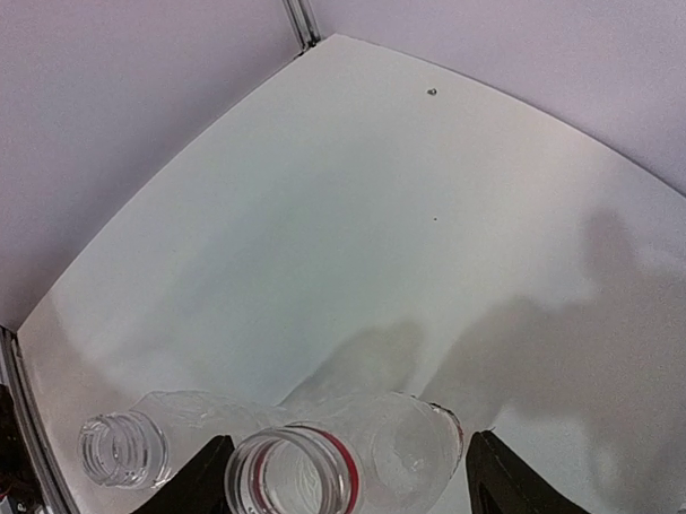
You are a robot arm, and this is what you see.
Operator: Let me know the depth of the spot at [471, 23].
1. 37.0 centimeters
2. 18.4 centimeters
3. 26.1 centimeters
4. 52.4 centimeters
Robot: 1
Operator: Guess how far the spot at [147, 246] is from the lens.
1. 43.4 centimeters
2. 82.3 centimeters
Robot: 1
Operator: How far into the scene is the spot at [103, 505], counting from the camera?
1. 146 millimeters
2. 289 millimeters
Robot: 2
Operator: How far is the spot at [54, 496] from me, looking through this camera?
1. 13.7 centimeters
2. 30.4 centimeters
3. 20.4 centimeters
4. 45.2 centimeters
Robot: 2
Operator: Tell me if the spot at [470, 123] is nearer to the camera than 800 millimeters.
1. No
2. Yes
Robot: 2
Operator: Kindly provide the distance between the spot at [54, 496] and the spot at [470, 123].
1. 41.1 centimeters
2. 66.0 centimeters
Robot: 2
